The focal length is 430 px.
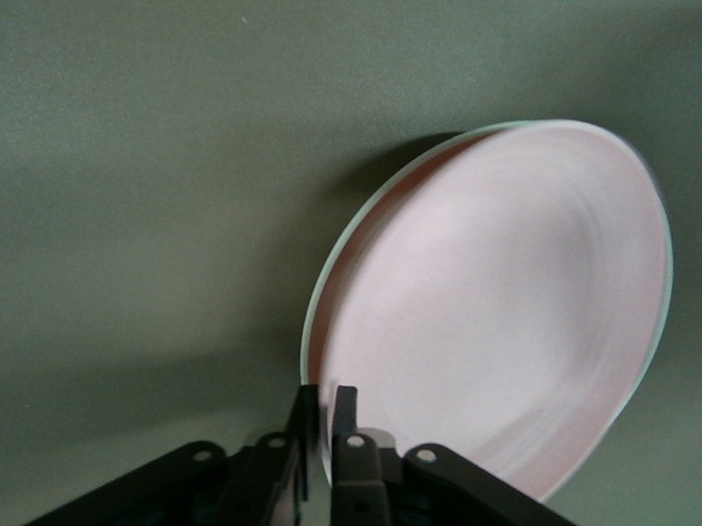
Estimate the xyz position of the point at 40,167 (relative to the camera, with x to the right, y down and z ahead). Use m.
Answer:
(-0.111, -0.036, 0.149)

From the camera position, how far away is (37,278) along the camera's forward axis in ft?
0.519

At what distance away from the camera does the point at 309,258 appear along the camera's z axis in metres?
0.186

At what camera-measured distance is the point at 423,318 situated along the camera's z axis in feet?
0.652

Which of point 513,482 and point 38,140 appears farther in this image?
point 513,482

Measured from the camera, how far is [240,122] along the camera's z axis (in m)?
0.163

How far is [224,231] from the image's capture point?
17.3 centimetres

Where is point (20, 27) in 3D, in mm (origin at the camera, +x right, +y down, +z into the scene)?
(-108, -77, 137)

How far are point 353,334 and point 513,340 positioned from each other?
0.087 meters

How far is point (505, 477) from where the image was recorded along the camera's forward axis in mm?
223

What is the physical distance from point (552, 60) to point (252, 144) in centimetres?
14.0

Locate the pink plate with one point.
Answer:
(493, 317)

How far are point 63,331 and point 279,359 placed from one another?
0.087 metres

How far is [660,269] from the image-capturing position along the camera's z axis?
21.3 centimetres

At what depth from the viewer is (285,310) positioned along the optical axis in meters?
0.190

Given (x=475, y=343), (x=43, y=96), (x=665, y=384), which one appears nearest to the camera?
(x=43, y=96)

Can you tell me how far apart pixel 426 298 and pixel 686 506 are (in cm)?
31.2

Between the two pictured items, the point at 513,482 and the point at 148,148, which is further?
the point at 513,482
